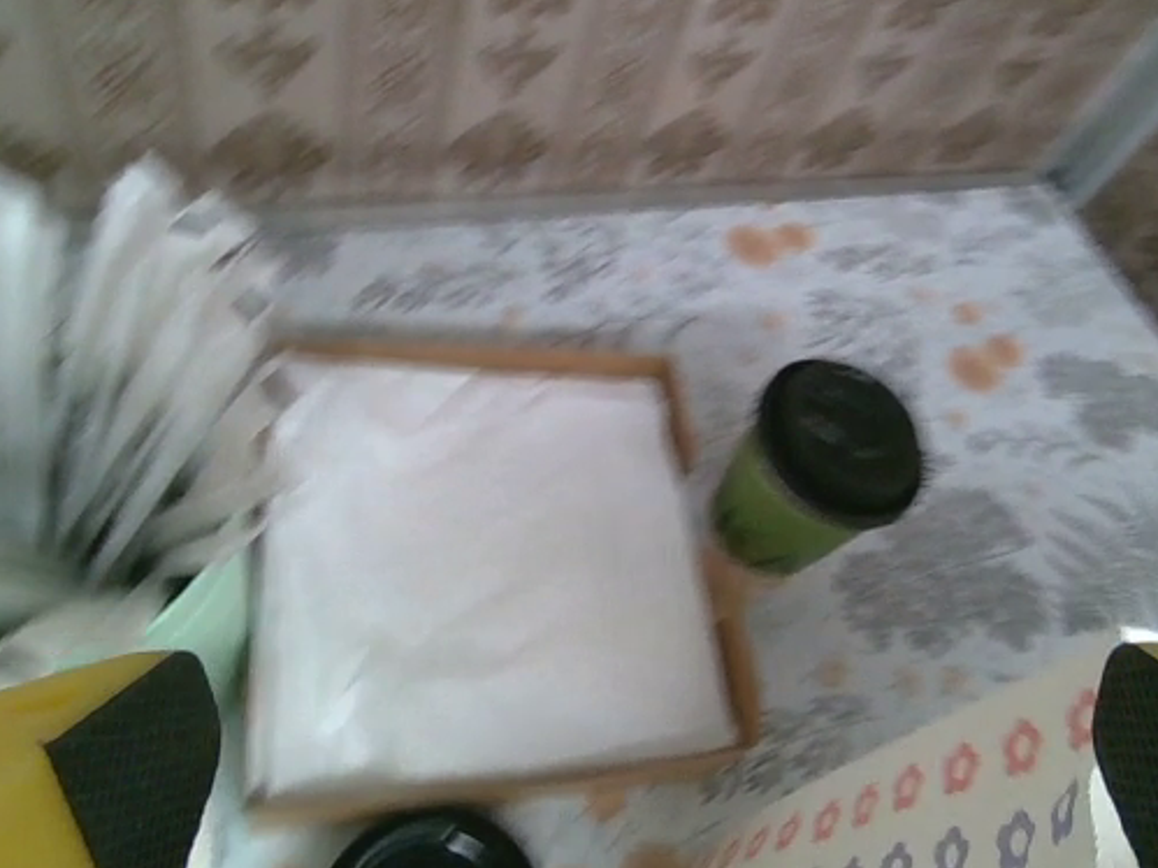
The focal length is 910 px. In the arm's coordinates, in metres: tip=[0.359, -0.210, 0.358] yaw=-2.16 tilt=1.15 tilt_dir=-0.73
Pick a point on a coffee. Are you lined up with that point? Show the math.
Coffee: at (827, 465)
Where the gripper would land if lowered vertically: below the image
Offset right in the image ~ 0.152 m
Offset up in the image ~ 0.183 m
Image right, in the arm's axes = (cos(yaw), sin(yaw)) = (cos(-2.16), sin(-2.16)) = (-0.556, -0.831)
Image up, in the arm's axes = (-sin(yaw), cos(yaw)) = (0.831, -0.556)
Move = offset right * image right + offset up * image up = 0.152 * (-0.556, -0.831) + 0.183 * (0.831, -0.556) = (0.068, -0.228) m
Target = tip + move = (0.359, -0.210) + (0.068, -0.228) = (0.427, -0.438) m
Length of the move = sqrt(0.068**2 + (-0.228)**2) = 0.238 m
Lined up (within 0.02 m)? 0.238 >= 0.02, so no
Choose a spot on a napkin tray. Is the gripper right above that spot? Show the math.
Napkin tray: at (495, 579)
Where the gripper would land if lowered vertically: below the image
Offset right in the image ~ 0.021 m
Offset up in the image ~ 0.148 m
Image right, in the arm's axes = (cos(yaw), sin(yaw)) = (cos(-2.16), sin(-2.16)) = (-0.556, -0.831)
Image up, in the arm's axes = (-sin(yaw), cos(yaw)) = (0.831, -0.556)
Move = offset right * image right + offset up * image up = 0.021 * (-0.556, -0.831) + 0.148 * (0.831, -0.556) = (0.111, -0.100) m
Target = tip + move = (0.359, -0.210) + (0.111, -0.100) = (0.470, -0.310) m
Length of the move = sqrt(0.111**2 + (-0.100)**2) = 0.149 m
Lined up (within 0.02 m)? 0.149 >= 0.02, so no
